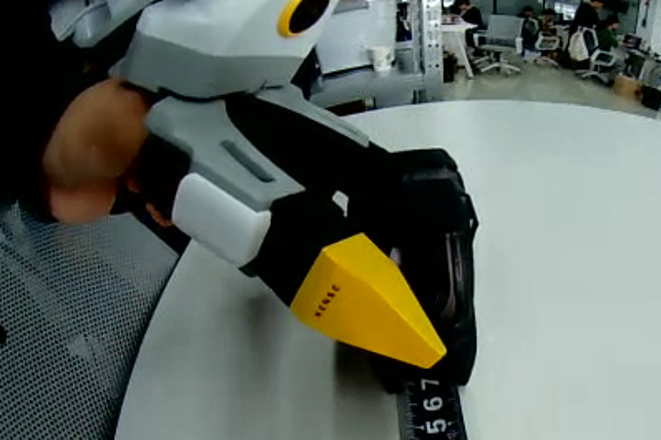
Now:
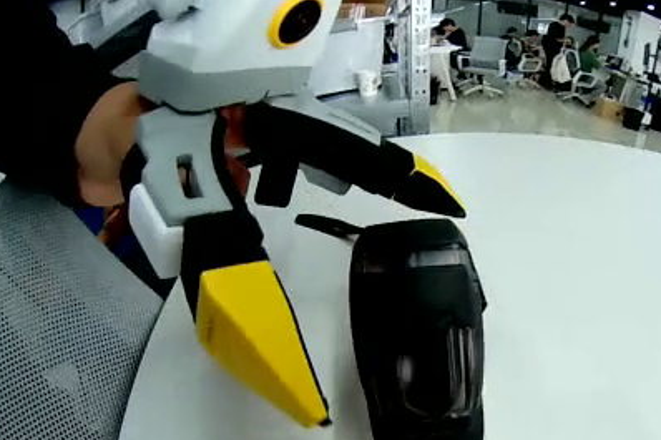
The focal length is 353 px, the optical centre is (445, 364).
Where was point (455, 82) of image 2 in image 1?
[472, 59]
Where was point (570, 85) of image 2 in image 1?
[588, 63]
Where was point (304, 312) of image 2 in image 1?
hidden
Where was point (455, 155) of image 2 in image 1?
[471, 122]
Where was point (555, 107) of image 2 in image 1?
[574, 85]
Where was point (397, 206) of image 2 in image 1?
hidden
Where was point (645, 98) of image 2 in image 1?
out of view
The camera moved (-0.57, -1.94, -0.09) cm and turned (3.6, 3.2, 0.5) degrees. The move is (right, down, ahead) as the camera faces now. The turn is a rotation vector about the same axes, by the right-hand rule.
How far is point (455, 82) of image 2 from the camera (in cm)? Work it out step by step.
Same point in image 1: (472, 59)
Lens distortion: too large to triangulate
Depth by eye: about 332.1 cm
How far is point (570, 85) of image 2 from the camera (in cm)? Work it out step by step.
Same point in image 1: (588, 63)
Lens distortion: too large to triangulate
Depth by eye: about 336.8 cm
